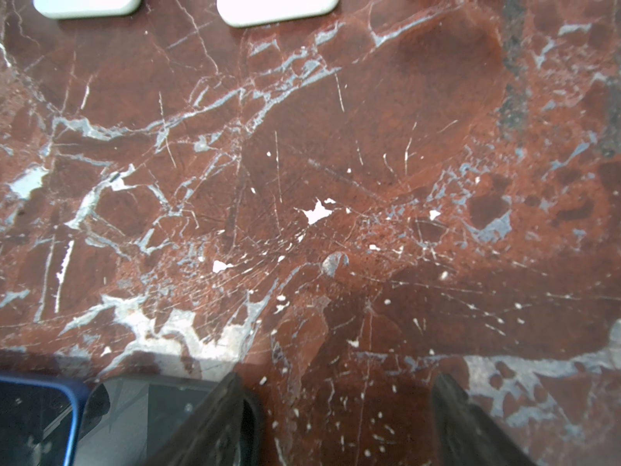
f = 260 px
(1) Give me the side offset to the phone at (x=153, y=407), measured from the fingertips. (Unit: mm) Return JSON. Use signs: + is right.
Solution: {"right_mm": -73}
